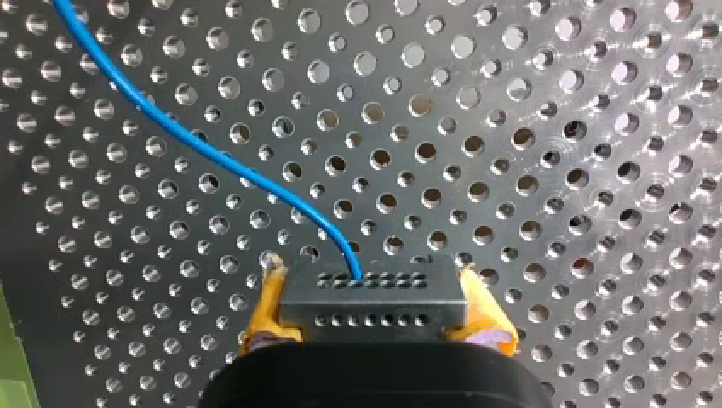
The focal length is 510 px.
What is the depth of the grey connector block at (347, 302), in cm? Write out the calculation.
Physical span ≈ 4.2 cm
Edge pixels: (281, 307), (464, 296)
Apparent span = √((464 − 281)² + (307 − 296)²) = 183 px
Depth = focal length × physical span / apparent span = 510 × 4.2 / 183 = 11.7 cm
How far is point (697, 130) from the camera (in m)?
0.20
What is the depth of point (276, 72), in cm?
22.0
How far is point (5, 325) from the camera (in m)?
0.27
